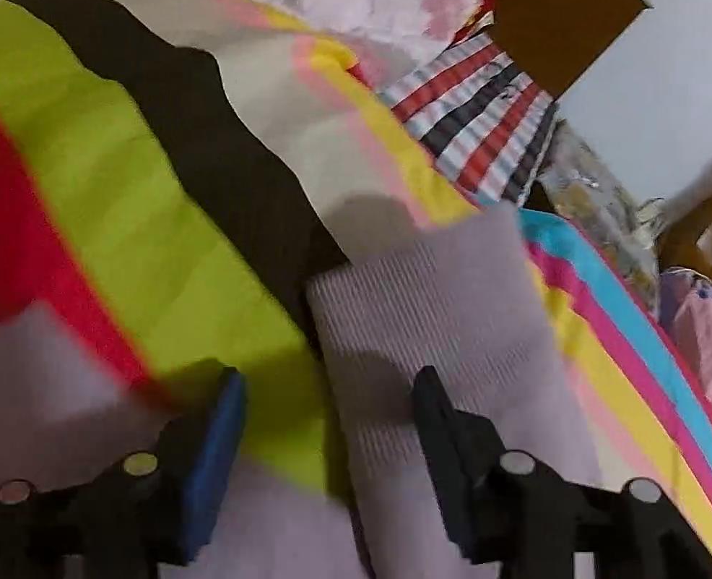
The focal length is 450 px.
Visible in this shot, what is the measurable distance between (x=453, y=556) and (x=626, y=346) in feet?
0.87

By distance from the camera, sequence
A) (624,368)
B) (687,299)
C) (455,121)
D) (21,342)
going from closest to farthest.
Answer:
(21,342), (624,368), (455,121), (687,299)

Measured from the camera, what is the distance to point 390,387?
0.13 metres

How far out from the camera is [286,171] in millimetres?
170

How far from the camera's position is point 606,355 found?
27.5cm

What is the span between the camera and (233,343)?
0.13 metres

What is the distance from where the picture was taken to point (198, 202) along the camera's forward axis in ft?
0.46

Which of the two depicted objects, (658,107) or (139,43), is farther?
(658,107)

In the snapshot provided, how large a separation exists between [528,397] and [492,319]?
27mm

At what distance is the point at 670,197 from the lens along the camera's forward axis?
120.4 centimetres

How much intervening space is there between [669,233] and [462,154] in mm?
1023

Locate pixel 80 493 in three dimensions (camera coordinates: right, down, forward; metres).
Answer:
(-0.049, 0.037, 0.063)

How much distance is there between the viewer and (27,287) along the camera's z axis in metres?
0.10

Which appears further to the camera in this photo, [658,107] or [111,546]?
[658,107]

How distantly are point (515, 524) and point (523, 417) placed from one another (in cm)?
6.6

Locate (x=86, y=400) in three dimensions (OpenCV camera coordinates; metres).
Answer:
(-0.068, 0.029, 0.097)

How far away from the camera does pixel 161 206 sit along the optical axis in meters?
0.13

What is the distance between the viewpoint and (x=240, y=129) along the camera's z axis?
0.16 m

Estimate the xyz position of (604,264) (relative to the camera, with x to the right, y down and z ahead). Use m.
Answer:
(0.219, -0.020, 0.349)

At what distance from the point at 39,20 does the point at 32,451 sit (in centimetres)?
19.0

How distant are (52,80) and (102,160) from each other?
4.9 centimetres

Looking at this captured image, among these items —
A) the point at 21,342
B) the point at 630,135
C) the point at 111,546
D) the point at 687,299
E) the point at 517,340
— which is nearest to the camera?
the point at 111,546
